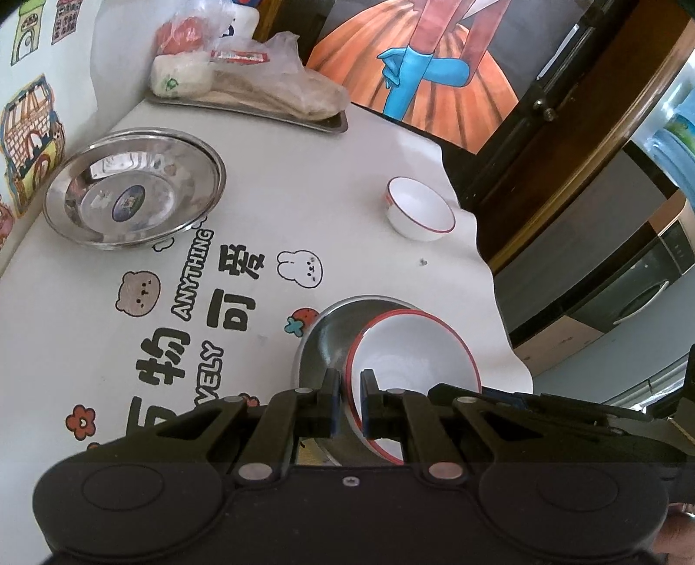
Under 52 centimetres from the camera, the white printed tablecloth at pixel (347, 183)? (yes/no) yes
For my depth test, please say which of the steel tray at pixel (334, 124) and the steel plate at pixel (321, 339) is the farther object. It would be the steel tray.
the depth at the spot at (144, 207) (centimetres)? 22.8 centimetres from the camera.
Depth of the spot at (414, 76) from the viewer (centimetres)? 71.4 centimetres from the camera.
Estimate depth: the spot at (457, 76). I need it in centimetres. The depth is 70.9 centimetres.
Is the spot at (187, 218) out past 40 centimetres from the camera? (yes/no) no
